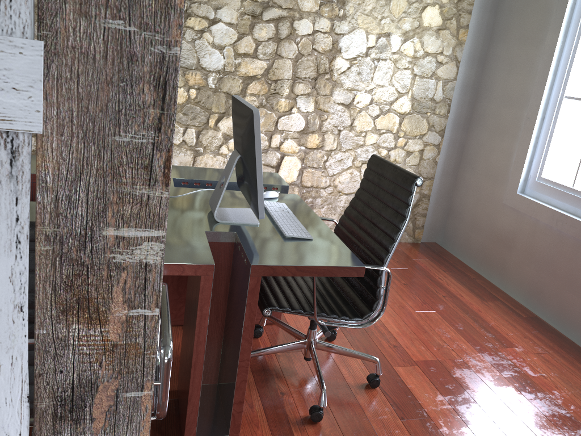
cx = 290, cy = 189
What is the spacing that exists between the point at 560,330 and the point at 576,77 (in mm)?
1736

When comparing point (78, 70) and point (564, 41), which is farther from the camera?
point (564, 41)

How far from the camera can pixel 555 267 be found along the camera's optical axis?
3.28 meters

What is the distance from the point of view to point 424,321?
303cm

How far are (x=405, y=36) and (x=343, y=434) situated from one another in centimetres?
287

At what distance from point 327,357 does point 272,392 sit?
0.41 meters

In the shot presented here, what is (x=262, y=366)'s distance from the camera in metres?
2.36

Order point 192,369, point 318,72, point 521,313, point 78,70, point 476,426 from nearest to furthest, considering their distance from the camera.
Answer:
point 78,70
point 192,369
point 476,426
point 521,313
point 318,72

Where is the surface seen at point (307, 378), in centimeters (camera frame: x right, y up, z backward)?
(8, -87, -232)

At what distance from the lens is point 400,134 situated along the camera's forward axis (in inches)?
159

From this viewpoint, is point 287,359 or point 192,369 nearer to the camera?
point 192,369

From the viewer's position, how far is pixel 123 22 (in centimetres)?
66

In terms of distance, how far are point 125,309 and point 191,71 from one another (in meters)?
2.90

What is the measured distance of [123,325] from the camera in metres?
0.78

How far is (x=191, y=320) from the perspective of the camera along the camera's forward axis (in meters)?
1.80

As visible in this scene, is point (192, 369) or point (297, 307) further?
point (297, 307)

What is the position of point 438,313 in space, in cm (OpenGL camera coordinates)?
(93, -77, -314)

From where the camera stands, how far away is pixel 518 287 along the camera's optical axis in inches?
141

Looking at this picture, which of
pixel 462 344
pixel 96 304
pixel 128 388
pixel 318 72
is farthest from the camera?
pixel 318 72

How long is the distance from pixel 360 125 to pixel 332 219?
1597 mm

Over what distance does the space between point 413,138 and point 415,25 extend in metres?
0.88

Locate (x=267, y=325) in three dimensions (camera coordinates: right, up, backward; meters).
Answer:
(-0.12, -0.73, -2.72)

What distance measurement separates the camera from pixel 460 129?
4.20m
